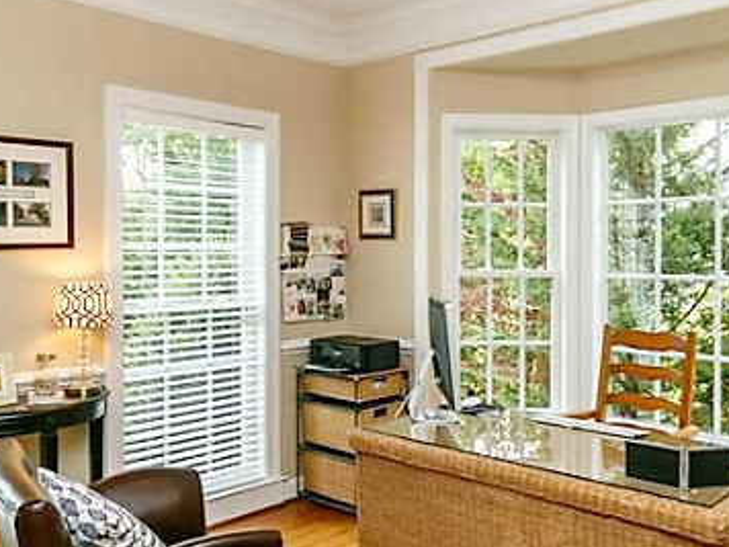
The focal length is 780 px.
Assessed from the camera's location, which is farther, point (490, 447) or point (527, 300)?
point (527, 300)

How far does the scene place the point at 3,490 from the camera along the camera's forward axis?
6.71ft

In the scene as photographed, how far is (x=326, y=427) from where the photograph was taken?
433 cm

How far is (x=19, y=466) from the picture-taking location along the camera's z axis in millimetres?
2219

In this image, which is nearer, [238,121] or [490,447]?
[490,447]

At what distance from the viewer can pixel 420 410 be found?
3.02 meters

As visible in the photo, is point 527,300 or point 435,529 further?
point 527,300

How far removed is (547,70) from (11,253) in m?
2.87

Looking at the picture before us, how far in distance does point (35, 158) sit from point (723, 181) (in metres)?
3.25

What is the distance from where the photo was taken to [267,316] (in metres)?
4.35

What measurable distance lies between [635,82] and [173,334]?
274 centimetres

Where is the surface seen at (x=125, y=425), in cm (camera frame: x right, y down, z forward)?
(-115, 73, 377)

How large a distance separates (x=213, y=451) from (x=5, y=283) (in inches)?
56.2

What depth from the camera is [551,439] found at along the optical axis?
2676 millimetres

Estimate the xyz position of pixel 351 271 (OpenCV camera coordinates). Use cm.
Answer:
(-8, -1, 472)

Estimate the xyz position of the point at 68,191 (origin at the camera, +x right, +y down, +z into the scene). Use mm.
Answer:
(-1325, -367, 3523)

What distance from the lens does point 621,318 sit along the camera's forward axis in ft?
14.0

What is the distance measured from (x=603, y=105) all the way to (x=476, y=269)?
1.13m

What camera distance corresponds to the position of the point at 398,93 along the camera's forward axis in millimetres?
4446

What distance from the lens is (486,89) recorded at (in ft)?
14.0

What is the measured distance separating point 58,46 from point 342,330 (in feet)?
7.28
